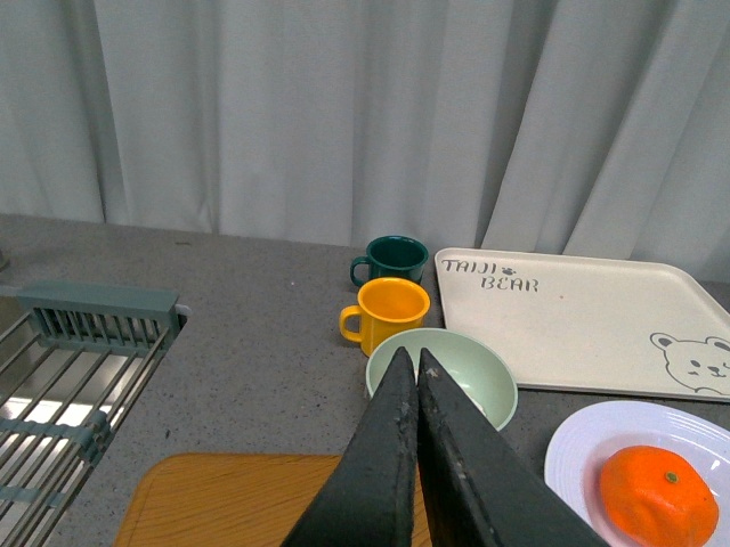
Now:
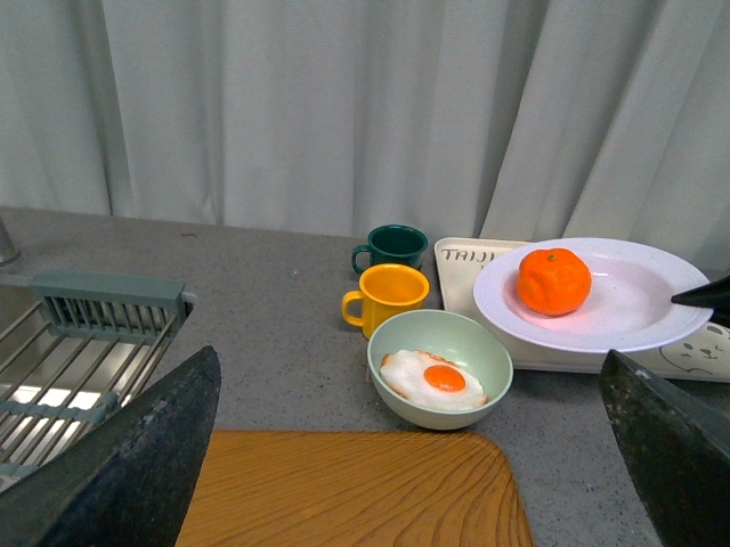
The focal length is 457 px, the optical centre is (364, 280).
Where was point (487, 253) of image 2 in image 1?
[489, 264]
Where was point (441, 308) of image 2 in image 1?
[443, 323]
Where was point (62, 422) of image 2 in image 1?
[49, 439]
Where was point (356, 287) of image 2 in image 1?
[354, 301]
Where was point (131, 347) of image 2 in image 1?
[124, 359]
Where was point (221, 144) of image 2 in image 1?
[217, 151]
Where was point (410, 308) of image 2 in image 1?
[410, 325]
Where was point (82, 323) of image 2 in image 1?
[73, 334]
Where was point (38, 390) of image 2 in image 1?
[28, 402]
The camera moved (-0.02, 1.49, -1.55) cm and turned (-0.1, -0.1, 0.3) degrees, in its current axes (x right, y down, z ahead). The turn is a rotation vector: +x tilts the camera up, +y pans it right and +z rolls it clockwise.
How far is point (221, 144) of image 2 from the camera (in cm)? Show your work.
Match in image 1: (217, 151)
Lens distortion: small
Corrected for the turn = (217, 151) rotated by (0.1, 0.1, -0.3) degrees = (217, 151)
Shift in y = 151 - 144 = 7 px, too small to triangulate
Depth by eye: about 67.1 cm
